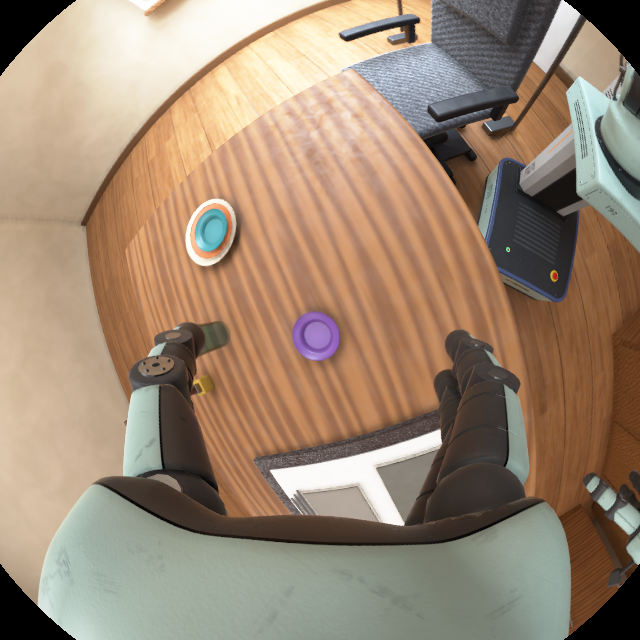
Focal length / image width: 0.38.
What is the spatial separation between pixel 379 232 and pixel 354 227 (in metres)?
0.050

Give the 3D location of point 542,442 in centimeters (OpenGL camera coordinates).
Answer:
(144.6, -79.6, -95.3)

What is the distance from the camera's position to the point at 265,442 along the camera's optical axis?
58.4cm

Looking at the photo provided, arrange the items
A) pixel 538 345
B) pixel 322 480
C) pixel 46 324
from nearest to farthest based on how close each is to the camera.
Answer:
1. pixel 322 480
2. pixel 538 345
3. pixel 46 324

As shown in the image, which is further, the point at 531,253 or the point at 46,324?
the point at 46,324

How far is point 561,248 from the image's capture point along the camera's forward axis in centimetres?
64.3

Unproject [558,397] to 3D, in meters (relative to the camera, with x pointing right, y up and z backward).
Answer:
(1.448, -0.471, -0.906)

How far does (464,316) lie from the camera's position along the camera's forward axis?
410mm

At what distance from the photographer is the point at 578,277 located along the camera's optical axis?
798 millimetres

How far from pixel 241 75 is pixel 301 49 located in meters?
0.534

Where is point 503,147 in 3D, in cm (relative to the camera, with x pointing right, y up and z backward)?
(102.7, 96.5, -83.0)

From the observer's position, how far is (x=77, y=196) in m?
1.611

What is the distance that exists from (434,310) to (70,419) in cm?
297.9

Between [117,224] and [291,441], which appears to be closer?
[291,441]

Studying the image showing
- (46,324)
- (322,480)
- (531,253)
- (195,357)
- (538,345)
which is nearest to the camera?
(195,357)

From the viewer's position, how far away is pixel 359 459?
48.3 cm

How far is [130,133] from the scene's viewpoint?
1.451m

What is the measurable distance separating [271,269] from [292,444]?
430mm

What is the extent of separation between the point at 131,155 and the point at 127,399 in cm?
274.5

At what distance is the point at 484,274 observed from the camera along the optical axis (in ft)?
1.269

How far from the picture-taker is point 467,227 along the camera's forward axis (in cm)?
38.4

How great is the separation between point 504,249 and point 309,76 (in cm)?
163.6

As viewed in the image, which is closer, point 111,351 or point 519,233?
point 519,233
